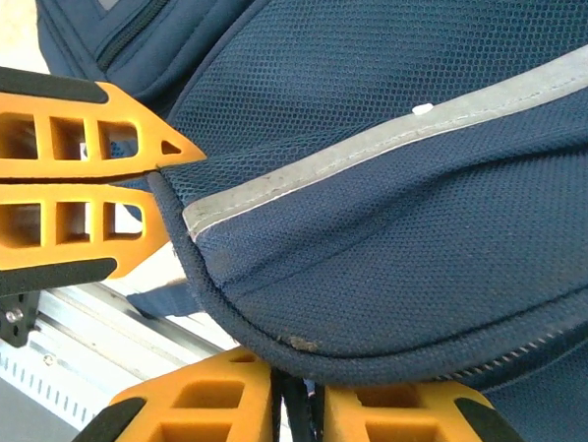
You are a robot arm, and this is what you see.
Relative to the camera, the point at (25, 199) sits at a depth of 9.6 centimetres.
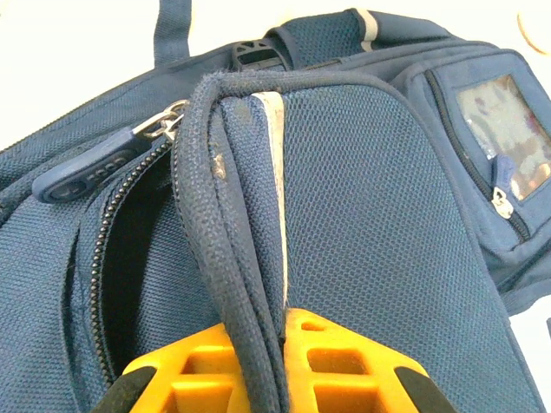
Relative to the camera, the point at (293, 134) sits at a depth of 9.6 centimetres.
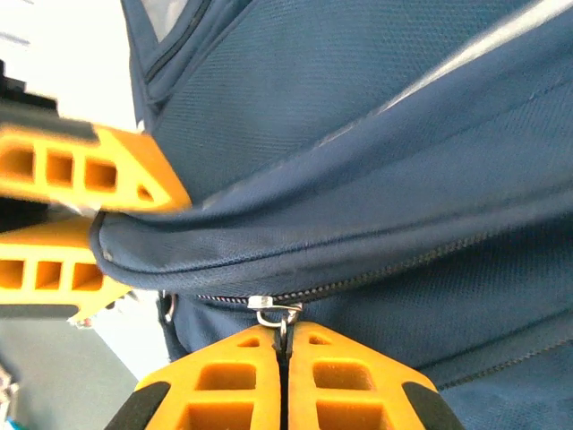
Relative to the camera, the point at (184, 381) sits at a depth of 6.3 centimetres.
